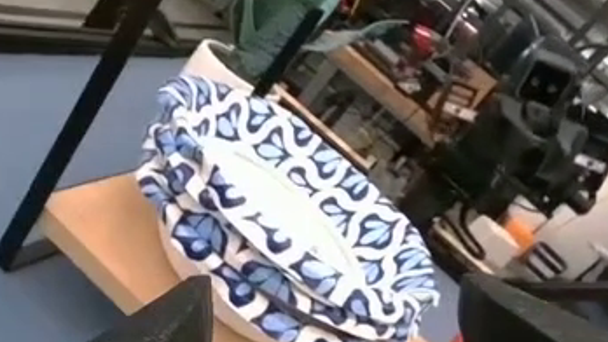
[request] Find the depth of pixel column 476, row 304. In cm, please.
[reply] 9.9 centimeters.
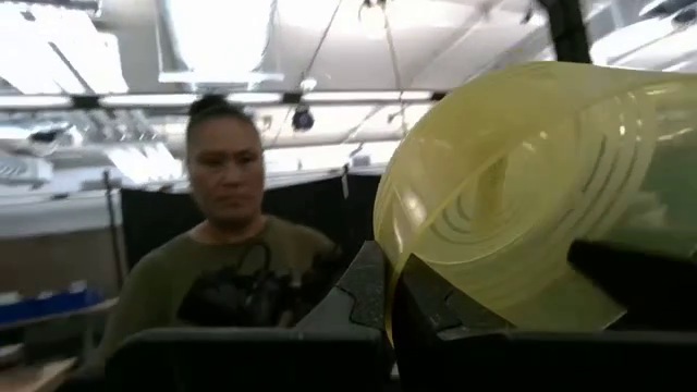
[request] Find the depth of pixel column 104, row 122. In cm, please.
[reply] 344.0 centimeters.
